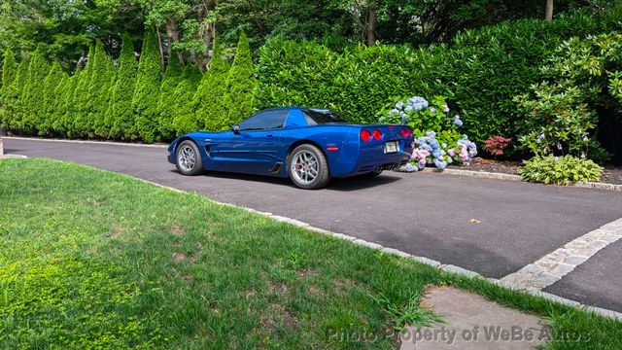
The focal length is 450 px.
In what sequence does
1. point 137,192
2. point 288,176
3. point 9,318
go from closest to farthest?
point 9,318 → point 137,192 → point 288,176

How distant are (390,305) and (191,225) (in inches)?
96.0

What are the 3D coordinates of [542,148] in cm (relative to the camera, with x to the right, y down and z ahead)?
(449, -52, 865)

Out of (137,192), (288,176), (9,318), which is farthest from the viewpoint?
(288,176)

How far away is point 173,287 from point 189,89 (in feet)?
49.5

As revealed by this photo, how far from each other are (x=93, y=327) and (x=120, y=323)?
139mm

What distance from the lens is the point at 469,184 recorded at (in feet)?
25.5

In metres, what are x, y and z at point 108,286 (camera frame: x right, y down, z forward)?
(-1.37, 0.75, 3.02)

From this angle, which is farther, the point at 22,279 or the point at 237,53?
the point at 237,53

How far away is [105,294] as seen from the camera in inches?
115

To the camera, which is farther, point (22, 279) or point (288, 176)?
point (288, 176)

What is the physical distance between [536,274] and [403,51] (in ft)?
26.6

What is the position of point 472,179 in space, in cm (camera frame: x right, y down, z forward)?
(304, 8, 838)

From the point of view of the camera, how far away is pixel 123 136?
1948 cm

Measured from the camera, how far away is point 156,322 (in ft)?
8.43

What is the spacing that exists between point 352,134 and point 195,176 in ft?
11.7

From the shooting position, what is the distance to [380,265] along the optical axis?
341 cm

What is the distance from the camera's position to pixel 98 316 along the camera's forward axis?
2646 millimetres

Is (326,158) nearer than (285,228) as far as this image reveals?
No

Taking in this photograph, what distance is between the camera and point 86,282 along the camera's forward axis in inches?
121

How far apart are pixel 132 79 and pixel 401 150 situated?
15841 millimetres

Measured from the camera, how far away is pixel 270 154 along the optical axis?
24.7 feet

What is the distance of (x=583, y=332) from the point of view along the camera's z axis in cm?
246
